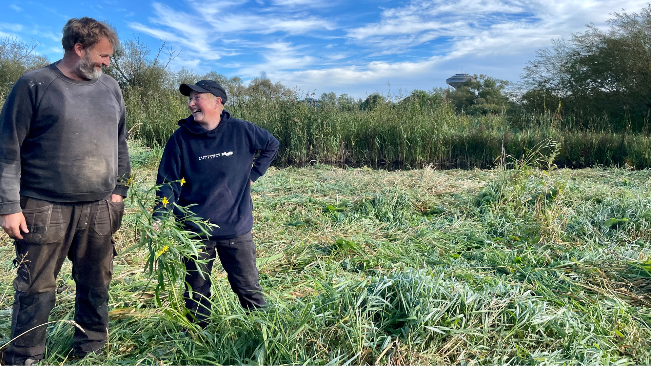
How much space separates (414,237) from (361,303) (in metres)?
1.80

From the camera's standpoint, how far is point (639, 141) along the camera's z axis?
312 inches

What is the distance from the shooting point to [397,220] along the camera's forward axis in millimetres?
4133

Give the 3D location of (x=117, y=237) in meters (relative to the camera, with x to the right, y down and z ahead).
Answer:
(-1.91, 0.49, 3.61)

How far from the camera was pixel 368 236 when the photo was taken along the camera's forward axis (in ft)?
11.8

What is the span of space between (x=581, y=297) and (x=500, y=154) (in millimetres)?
5874

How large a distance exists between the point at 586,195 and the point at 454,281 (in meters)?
3.43

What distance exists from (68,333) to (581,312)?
9.26ft

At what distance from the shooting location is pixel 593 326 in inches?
78.8

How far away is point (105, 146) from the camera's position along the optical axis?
1.95m

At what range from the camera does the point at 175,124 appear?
920 cm

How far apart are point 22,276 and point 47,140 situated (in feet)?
2.05

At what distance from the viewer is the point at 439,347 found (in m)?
1.79

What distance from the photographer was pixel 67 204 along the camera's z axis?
185 cm

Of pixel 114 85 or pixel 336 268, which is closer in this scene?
pixel 114 85

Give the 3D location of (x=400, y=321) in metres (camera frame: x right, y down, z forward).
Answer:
(0.36, 0.67, 1.91)

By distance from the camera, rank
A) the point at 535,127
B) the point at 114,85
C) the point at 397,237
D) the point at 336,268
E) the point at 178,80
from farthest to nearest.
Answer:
the point at 178,80 > the point at 535,127 > the point at 397,237 > the point at 336,268 > the point at 114,85

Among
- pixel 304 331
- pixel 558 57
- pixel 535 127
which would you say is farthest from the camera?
pixel 558 57

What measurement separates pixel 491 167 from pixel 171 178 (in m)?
7.31

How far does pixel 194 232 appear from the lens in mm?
1885

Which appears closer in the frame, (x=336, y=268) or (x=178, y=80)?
(x=336, y=268)

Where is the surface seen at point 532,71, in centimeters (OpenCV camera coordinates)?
(746, -403, 1421)
